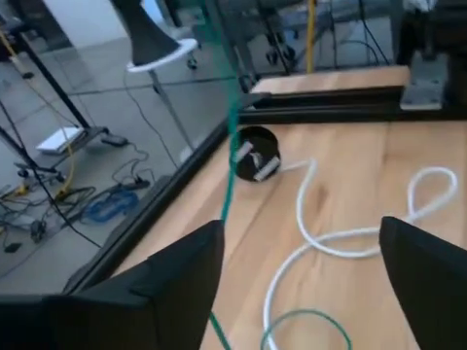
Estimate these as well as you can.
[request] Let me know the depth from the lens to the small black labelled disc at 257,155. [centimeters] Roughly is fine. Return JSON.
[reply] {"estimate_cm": 40}
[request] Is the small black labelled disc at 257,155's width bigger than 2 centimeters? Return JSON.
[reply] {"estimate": true}
